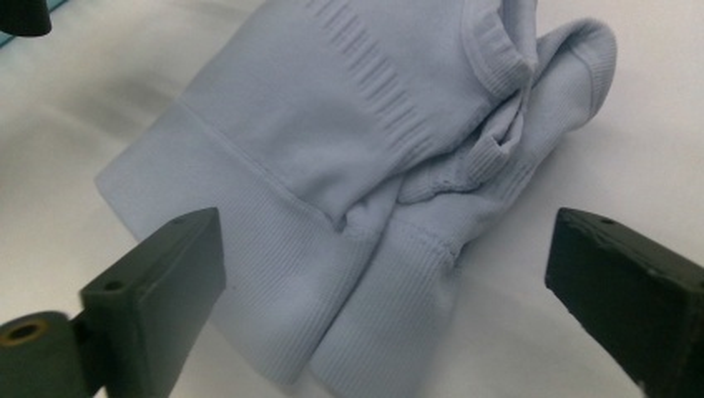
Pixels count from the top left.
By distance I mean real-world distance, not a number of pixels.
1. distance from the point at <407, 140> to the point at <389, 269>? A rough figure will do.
0.04 meters
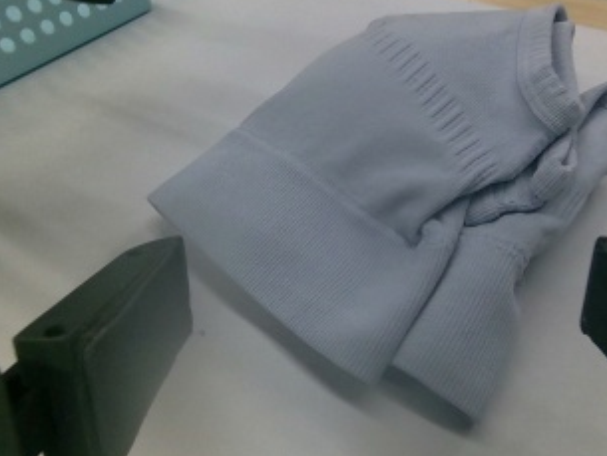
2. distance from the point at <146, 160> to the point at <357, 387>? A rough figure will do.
0.17 meters
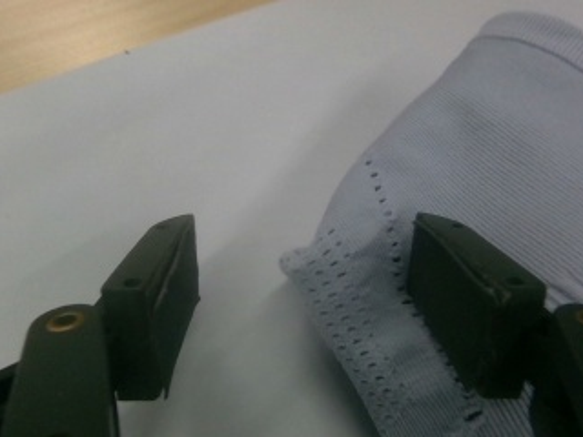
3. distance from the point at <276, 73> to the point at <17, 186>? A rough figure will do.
0.10 meters
